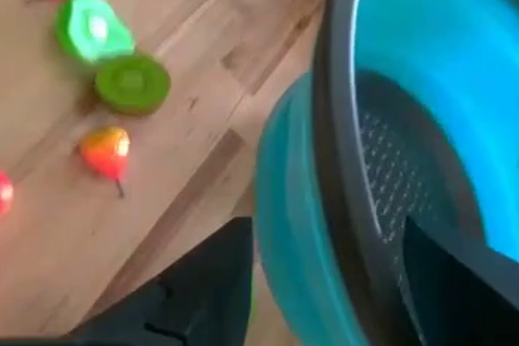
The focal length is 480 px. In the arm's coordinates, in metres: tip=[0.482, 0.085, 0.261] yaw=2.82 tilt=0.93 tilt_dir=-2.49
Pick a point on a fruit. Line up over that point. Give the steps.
Fruit: pixel (134, 82)
Going straight down, the gripper lands at: (56, 296)
Gap right in the image ~ 0.018 m
Gap up in the image ~ 0.143 m
Image right, in the arm's axes = (cos(yaw), sin(yaw)) = (cos(2.82), sin(2.82)) = (-0.949, 0.316)
Image up, in the arm's axes = (-sin(yaw), cos(yaw)) = (-0.316, -0.949)
Move = gap right * image right + gap up * image up = 0.018 * (-0.949, 0.316) + 0.143 * (-0.316, -0.949) = (-0.062, -0.130) m
Target = tip + move = (0.482, 0.085) + (-0.062, -0.130) = (0.420, -0.045) m
Distance to move = sqrt((-0.062)**2 + (-0.130)**2) = 0.144 m
Already lined up (within 0.02 m)? 0.144 >= 0.02, so no
